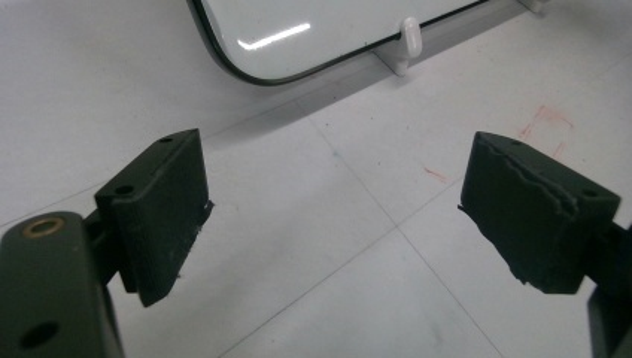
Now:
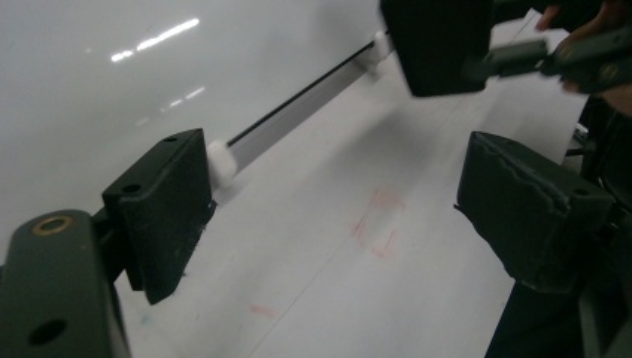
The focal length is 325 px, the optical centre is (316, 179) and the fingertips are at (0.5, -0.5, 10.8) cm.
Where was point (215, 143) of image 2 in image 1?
[410, 19]
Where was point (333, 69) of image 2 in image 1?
out of view
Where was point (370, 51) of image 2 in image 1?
out of view
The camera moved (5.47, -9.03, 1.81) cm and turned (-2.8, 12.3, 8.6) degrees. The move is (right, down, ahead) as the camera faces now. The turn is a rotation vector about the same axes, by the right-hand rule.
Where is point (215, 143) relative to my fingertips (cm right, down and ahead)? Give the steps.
Match in image 1: (410, 19)
Lens distortion: small
With the camera's turn undone = (410, 19) rotated by (2.8, -12.3, -8.6) degrees = (314, -3)
Parallax in y = -3 - 143 = -146 px
Pixels from centre = -3 - 179 = -182 px
Depth = (focal length × move down - pixels from centre × move ahead) / parallax = (325 × (-9.03) - (-182) × 1.81) / (-146) = (-2934.75 - (-329.42)) / (-146) = -2605.33 / (-146) = 17.8 cm
Right of the camera = (x - centre x) × depth / focal length = (215 - 316) × 17.8 / 325 = -5.5 cm
Down from the camera = (y - centre y) × depth / focal length = (143 - 179) × 17.8 / 325 = -2.0 cm
Offset = (right, down, depth) - fingertips = (-5.5, -2.0, 17.8) - (0.5, -0.5, 10.8) = (-6.0, -1.5, 7.0) cm
If I closed now, would that point be between the fingertips? no
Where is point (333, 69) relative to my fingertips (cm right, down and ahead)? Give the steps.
Match in image 1: out of view, so can't triangulate
Depth ≈ 23.7 cm
Right of the camera = (x - centre x) × depth / focal length = (333 - 316) × 23.7 / 325 = 1.2 cm
Down from the camera = (y - centre y) × depth / focal length = (69 - 179) × 23.7 / 325 = -8.0 cm
Offset = (right, down, depth) - fingertips = (1.2, -8.0, 23.7) - (0.5, -0.5, 10.8) = (0.7, -7.5, 12.9) cm
If I closed now, would that point be between the fingertips? no
